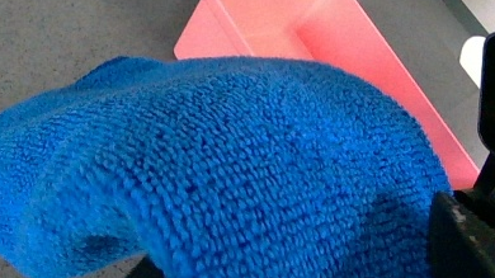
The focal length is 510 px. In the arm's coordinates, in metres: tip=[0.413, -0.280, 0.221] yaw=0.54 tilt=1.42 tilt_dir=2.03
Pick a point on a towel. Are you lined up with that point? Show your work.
Towel: pixel (276, 183)
Where the gripper would land if it went straight down: (318, 212)
Error right in the picture ≈ -0.015 m
Error up in the picture ≈ -0.006 m (measured in the arm's xy plane; from this camera angle, the point appears above the landing spot)
Picture right, in the arm's axes = (cos(yaw), sin(yaw)) = (cos(0.54), sin(0.54)) = (0.858, 0.514)
Picture up, in the arm's axes = (-sin(yaw), cos(yaw)) = (-0.514, 0.858)
Move = error right * picture right + error up * picture up = -0.015 * (0.858, 0.514) + (-0.006) * (-0.514, 0.858) = (-0.010, -0.013) m
Goal = tip + move = (0.413, -0.280) + (-0.010, -0.013) = (0.403, -0.293) m
Distance to move = sqrt((-0.010)^2 + (-0.013)^2) = 0.016 m
Lined up (within 0.02 m)? 0.016 < 0.02, so yes
